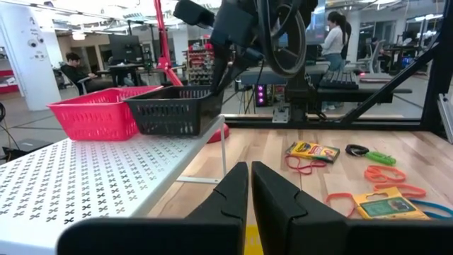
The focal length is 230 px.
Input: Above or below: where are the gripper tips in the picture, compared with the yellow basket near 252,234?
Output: The gripper tips appear above the yellow basket near 252,234 in the picture.
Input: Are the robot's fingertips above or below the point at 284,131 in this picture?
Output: The robot's fingertips appear below the point at 284,131 in the picture.
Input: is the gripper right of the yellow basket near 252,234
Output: Nope
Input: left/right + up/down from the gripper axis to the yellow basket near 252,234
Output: Go 2.3cm right and 19.4cm down.
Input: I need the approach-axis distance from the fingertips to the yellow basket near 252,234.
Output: That'd be 15.6cm.
